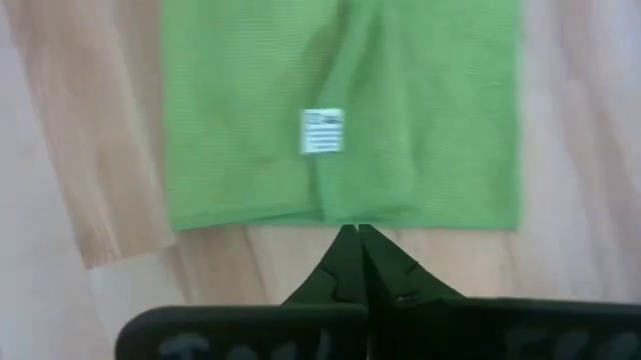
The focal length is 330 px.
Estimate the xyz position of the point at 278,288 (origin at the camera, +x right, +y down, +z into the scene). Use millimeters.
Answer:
(-23, 57, 174)

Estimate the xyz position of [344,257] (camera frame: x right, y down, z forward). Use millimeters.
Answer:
(6, 19, 80)

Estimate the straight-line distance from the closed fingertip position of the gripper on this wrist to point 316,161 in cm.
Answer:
7.1

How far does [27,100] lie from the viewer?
0.507 feet

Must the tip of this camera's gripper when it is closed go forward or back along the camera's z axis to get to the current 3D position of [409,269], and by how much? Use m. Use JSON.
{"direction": "back", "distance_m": 0.036}

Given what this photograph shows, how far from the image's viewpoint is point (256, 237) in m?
0.173

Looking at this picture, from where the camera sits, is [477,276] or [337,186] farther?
[477,276]

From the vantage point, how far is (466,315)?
0.129ft

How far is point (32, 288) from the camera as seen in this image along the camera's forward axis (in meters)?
0.154

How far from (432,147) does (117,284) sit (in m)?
0.183

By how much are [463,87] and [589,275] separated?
0.486 ft

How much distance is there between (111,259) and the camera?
0.525 ft

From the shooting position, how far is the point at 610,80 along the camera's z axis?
0.214 m

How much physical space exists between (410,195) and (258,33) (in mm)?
121

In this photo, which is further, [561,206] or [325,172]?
[561,206]

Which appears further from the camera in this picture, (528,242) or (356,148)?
(528,242)

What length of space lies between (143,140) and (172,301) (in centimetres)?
8.3

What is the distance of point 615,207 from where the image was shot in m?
0.214

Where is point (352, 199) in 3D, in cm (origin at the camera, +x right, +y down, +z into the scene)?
(1.6, 1.0, 17.3)

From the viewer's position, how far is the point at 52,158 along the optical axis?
0.156m

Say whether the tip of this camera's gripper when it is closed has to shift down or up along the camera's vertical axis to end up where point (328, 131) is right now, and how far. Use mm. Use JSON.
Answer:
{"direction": "up", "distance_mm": 45}

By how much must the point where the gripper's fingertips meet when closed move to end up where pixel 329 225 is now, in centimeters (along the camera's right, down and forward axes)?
(-0.6, 0.6, 6.9)

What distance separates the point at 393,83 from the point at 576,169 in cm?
13.6

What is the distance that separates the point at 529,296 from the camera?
202 millimetres

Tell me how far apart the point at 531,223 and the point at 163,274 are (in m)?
0.216
